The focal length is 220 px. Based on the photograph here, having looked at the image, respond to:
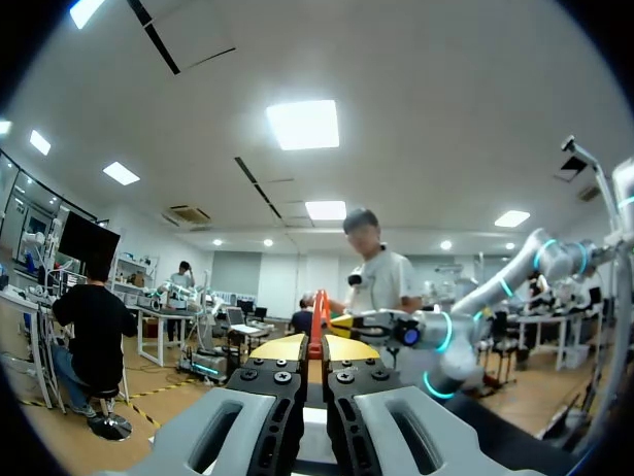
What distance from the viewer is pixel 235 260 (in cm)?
513.5

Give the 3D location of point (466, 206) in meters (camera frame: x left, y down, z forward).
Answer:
(-2.532, -0.548, 3.056)

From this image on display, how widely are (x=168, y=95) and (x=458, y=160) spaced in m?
3.133

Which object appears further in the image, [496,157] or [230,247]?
[230,247]

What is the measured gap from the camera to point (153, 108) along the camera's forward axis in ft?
4.571

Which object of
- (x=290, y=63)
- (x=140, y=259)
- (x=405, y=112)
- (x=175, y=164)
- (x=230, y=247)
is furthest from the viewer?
(x=230, y=247)

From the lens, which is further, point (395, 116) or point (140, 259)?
point (140, 259)

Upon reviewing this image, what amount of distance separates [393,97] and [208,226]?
4.355m

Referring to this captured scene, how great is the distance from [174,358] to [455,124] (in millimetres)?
4713

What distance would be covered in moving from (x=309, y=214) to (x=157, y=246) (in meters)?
3.633

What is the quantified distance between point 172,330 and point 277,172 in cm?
337.1

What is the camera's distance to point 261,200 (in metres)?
3.343

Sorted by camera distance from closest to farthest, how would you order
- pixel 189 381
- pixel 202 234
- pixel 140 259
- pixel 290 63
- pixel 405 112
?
pixel 290 63, pixel 405 112, pixel 189 381, pixel 140 259, pixel 202 234

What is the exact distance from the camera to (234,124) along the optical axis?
5.921ft

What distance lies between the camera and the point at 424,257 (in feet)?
16.229

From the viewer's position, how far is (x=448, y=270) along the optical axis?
245.3cm

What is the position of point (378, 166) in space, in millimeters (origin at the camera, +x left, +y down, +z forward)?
(-731, -853, 2425)

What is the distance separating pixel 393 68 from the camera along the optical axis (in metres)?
1.202

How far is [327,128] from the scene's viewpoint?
1.821 meters

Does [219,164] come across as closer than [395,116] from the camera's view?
No

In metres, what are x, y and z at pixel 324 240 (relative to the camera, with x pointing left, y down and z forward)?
(-0.154, 0.055, 4.649)

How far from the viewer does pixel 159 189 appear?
2.842 m

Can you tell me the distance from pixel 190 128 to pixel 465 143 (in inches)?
114.89
